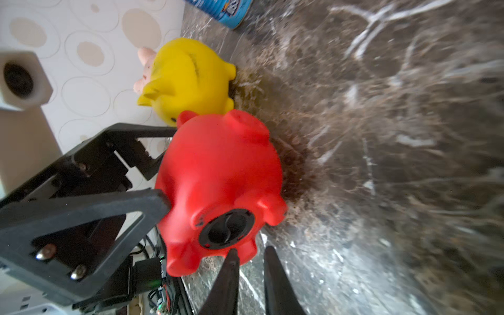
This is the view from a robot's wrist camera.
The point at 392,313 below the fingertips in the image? yes
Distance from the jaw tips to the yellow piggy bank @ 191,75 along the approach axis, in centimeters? 16.0 cm
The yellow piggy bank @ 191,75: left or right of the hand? left
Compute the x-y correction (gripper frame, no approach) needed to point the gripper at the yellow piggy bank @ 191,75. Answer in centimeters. 7.1 cm left; 7.4 cm up
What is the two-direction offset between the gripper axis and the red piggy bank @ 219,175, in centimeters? 2.0 cm left; 2.9 cm up
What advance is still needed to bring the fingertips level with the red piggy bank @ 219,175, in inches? 1.2 in
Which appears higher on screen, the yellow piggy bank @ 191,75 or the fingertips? the yellow piggy bank @ 191,75
